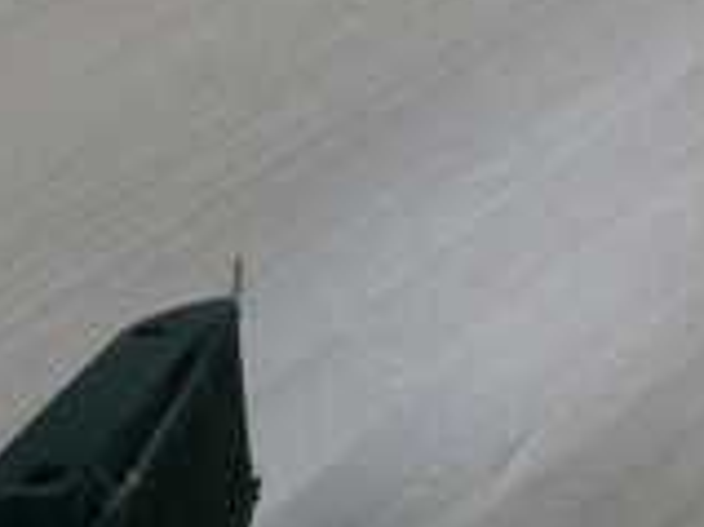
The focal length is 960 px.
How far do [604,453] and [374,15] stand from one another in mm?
81

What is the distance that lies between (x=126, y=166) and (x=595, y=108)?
0.072m

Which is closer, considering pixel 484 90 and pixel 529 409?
pixel 529 409

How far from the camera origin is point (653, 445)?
0.123 meters

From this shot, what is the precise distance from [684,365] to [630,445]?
14 mm

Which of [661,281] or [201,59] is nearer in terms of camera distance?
[661,281]

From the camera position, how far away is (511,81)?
5.96 inches

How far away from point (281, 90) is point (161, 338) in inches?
2.85

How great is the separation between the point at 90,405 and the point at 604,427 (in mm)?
71

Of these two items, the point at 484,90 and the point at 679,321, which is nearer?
the point at 679,321

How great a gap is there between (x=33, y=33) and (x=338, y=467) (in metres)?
0.088

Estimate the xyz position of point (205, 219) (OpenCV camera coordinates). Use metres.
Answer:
(-0.020, -0.006, 0.144)

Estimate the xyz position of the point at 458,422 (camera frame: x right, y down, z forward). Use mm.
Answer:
(14, 21, 127)

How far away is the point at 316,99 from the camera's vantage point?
153 mm

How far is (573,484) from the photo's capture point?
12.1 centimetres

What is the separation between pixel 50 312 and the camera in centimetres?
13.9

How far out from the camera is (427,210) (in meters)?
0.142

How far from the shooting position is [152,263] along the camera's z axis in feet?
0.464

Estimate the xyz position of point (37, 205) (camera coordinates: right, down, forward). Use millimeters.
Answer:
(-45, -8, 147)

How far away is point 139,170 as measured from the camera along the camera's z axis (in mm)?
149

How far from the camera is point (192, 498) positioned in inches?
3.28
